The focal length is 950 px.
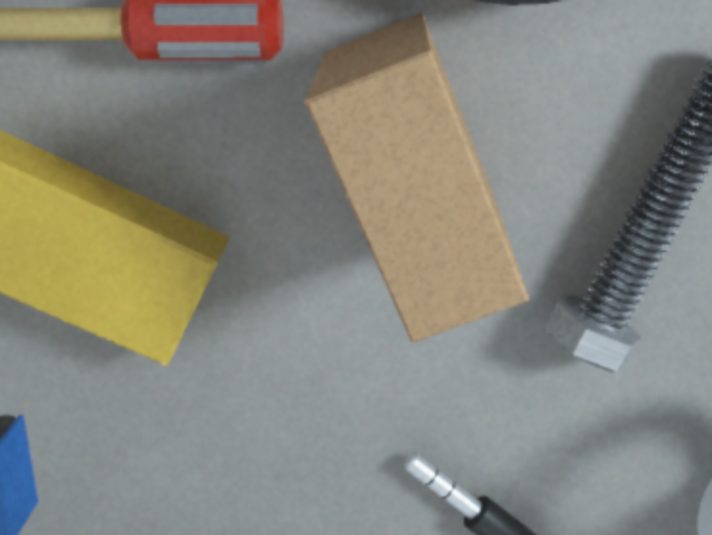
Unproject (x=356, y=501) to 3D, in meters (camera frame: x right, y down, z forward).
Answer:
(0.001, 0.079, 0.328)

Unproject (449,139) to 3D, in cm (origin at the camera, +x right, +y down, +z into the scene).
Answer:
(2.1, -2.8, 20.8)

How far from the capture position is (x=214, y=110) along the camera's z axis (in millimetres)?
280

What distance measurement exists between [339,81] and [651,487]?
0.19m

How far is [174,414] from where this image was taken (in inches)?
12.52

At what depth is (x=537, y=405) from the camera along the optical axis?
0.31 m

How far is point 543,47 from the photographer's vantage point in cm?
26.9

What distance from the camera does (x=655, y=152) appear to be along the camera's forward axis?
279 millimetres

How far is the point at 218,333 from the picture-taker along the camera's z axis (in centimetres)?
30.7

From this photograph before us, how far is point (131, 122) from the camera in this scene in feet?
0.93

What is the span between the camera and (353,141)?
209 millimetres
